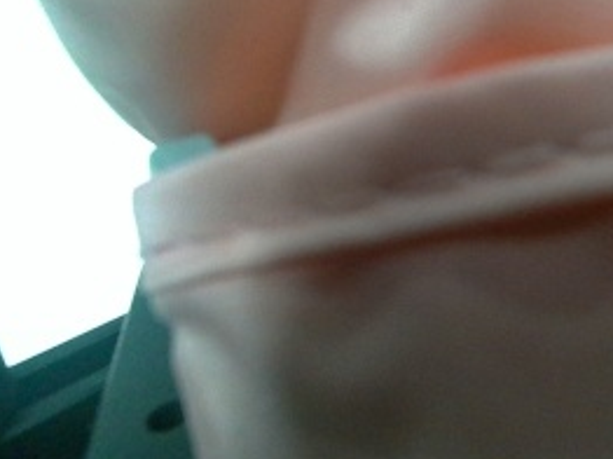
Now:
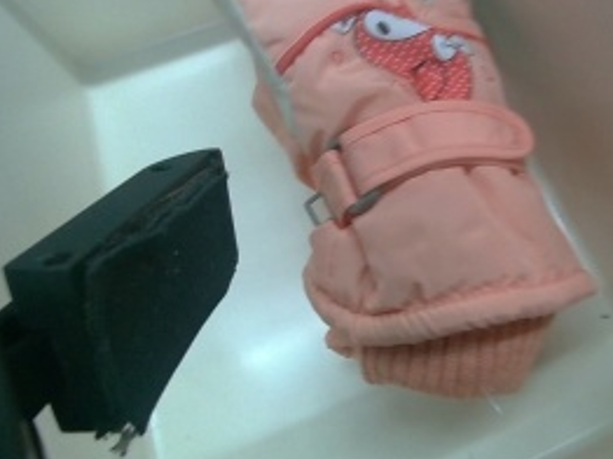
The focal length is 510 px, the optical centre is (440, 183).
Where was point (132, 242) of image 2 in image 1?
on the gripper
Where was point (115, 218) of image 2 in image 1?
on the gripper
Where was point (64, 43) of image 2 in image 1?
out of view
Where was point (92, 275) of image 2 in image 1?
on the gripper
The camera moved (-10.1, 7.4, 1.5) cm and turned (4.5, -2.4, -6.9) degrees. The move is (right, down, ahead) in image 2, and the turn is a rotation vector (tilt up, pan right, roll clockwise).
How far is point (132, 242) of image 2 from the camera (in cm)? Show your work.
Match in image 1: it moves with the camera, so can't triangulate
Estimated depth: about 6.5 cm
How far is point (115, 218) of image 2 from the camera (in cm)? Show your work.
Match in image 1: it moves with the camera, so can't triangulate
Estimated depth: about 6.7 cm
